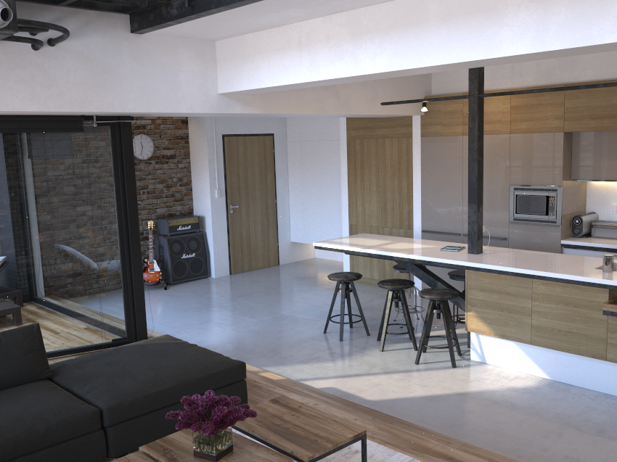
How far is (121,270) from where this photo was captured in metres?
5.82

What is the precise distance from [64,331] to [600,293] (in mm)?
4422

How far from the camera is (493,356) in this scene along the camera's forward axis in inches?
218

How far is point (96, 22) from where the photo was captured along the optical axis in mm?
4913

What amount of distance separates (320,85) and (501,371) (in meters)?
2.83

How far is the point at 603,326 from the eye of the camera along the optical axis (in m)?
4.73

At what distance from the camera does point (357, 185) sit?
28.6 feet

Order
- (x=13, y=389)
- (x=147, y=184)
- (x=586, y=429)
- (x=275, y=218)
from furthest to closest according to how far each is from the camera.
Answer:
(x=275, y=218) > (x=147, y=184) > (x=586, y=429) > (x=13, y=389)

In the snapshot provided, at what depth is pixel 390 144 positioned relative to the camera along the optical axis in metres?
8.22

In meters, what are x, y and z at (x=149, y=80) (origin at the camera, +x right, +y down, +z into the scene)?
(-1.29, -1.21, 5.25)

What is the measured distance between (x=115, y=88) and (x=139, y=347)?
79.6 inches

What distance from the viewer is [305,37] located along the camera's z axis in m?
4.86

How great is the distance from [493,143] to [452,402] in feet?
11.2

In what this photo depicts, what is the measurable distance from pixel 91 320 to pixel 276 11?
3.17 meters

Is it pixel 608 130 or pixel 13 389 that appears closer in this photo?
pixel 13 389

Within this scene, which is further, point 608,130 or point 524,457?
point 608,130

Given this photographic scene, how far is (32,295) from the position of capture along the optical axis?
5.52m

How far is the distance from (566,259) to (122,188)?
12.9 feet

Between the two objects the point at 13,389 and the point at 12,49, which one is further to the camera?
the point at 12,49

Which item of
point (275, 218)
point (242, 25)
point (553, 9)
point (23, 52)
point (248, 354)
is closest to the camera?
point (553, 9)

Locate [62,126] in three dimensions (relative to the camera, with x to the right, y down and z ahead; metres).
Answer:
(-1.99, -0.85, 5.26)

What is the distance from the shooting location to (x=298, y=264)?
415 inches

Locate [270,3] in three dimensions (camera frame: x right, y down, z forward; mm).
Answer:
(-247, -1477, 4219)
